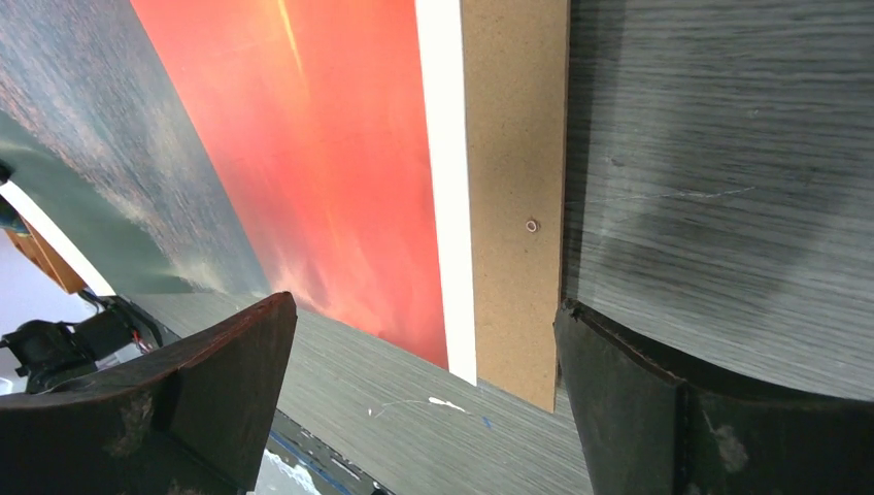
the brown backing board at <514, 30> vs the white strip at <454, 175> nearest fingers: the white strip
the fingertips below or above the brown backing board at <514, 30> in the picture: below
